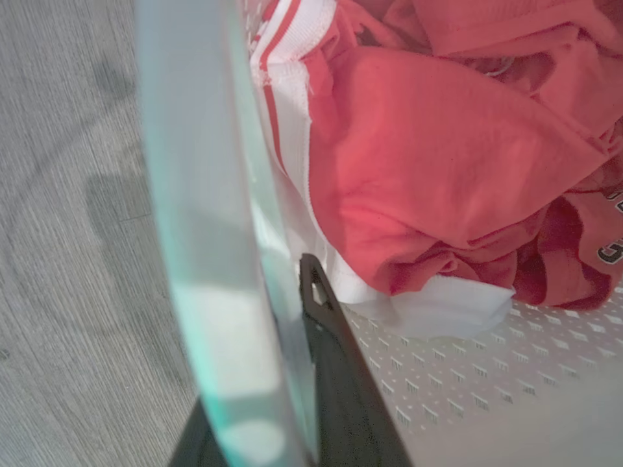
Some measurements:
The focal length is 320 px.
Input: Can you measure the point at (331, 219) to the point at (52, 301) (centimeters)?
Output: 24.3 cm
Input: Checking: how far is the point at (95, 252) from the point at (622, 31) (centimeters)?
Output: It comes to 32.9 cm.
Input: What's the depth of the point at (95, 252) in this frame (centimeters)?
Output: 23.5 cm or so.
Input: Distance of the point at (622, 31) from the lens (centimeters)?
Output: Estimated at 12.6 cm.
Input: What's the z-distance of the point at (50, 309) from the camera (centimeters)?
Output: About 23.9 cm from the camera.
